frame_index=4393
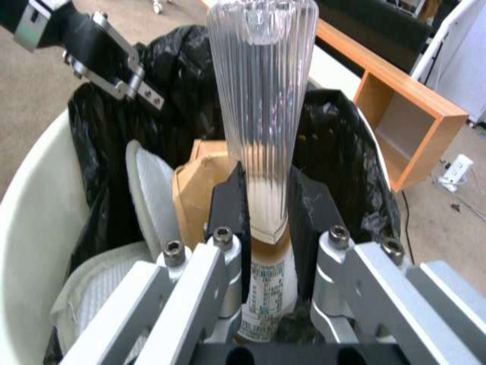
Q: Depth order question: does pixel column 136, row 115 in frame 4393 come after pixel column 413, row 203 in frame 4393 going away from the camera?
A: No
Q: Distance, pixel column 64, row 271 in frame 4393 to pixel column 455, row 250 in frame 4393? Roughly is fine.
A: 56 inches
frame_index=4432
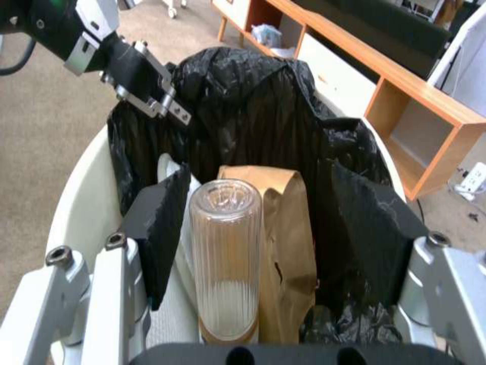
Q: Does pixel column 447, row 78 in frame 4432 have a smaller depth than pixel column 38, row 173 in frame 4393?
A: No
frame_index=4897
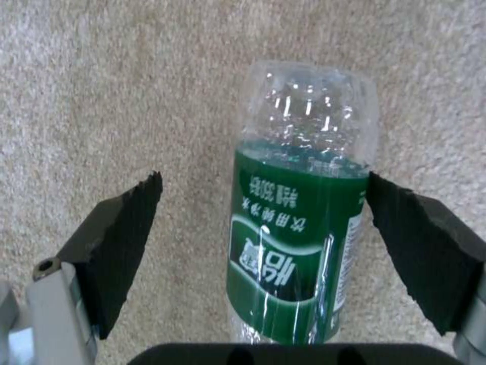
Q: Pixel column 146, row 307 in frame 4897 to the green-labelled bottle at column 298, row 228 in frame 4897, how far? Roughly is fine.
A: 5 inches
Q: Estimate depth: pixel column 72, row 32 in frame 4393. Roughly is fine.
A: 7 inches
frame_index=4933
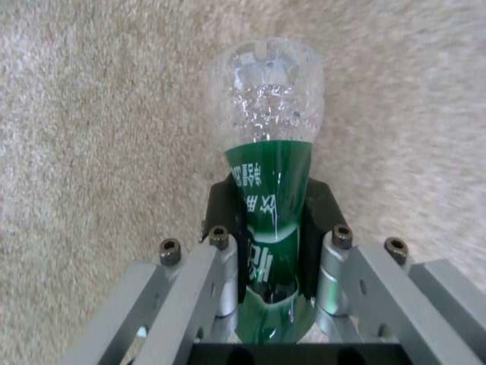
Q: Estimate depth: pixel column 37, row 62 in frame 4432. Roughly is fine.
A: 40 inches
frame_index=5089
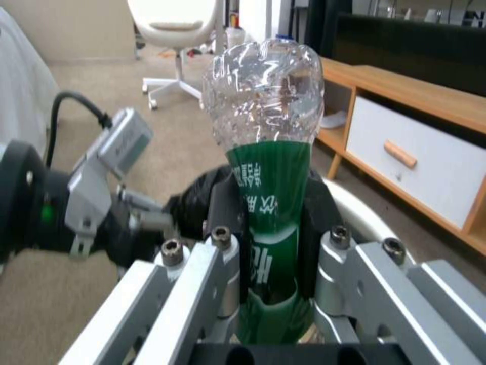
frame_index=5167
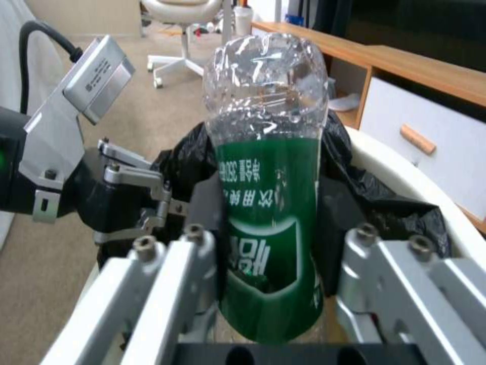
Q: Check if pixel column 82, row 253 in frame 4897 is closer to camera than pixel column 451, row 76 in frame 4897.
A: Yes
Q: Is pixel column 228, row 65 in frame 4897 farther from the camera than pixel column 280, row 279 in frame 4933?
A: Yes
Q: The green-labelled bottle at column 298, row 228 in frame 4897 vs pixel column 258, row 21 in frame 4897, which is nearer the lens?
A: The green-labelled bottle at column 298, row 228 in frame 4897
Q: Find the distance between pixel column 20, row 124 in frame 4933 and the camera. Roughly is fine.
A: 8 inches
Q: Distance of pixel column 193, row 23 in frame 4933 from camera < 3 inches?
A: No
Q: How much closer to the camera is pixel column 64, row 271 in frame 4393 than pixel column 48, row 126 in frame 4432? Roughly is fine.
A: 24 inches
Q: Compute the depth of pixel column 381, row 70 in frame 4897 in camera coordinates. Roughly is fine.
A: 5 inches
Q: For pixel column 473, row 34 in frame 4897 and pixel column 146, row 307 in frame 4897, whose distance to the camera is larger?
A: Pixel column 146, row 307 in frame 4897
